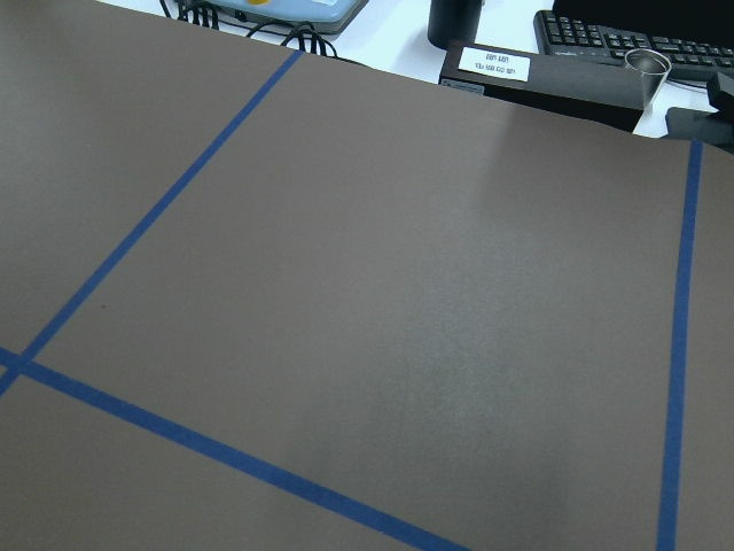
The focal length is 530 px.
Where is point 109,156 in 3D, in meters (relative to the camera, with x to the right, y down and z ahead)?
(-0.210, -0.095, 0.430)

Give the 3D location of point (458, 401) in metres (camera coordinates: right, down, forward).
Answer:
(0.058, 0.081, 0.338)

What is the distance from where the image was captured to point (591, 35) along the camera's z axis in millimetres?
716

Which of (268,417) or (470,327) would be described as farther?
(470,327)

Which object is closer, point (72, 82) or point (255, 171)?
point (255, 171)

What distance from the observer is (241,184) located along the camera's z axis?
424mm

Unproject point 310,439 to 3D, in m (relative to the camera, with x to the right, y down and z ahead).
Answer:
(-0.034, 0.100, 0.318)

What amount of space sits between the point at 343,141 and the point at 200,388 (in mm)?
241

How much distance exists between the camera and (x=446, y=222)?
1.373 ft

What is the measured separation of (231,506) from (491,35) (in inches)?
26.94

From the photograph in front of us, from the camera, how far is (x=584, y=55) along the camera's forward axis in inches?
27.09

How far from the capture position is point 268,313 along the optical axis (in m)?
0.36

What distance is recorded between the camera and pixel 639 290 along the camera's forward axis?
15.56 inches

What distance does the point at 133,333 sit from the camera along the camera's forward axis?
34.7 centimetres

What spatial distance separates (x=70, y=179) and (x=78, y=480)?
0.23m

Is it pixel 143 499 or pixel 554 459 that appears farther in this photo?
pixel 554 459

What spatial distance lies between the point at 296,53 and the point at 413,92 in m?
0.12

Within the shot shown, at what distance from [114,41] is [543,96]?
1.449 feet

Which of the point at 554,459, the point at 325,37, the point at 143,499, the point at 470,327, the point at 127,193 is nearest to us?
the point at 143,499

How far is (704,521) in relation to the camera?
31.0 centimetres

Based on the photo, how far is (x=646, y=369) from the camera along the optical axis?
0.36 meters

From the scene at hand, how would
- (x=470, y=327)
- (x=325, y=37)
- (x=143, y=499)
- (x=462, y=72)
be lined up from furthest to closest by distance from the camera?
(x=325, y=37) → (x=462, y=72) → (x=470, y=327) → (x=143, y=499)

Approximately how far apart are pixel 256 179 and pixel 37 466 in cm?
24.6
